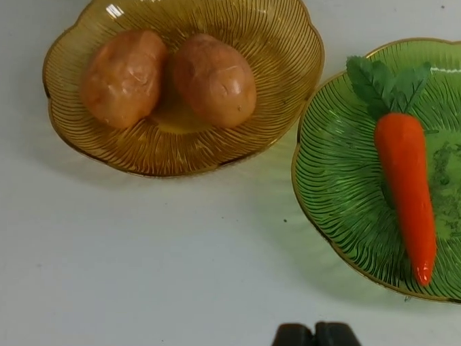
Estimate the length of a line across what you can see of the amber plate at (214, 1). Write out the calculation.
True size ≈ 24.6 cm
Edges: (48, 109), (318, 33)
Size in pixels = √((318 - 48)² + (109 - 33)²) = 280 px
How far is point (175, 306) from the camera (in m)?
0.48
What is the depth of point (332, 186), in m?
0.50
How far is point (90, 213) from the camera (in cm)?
52.5
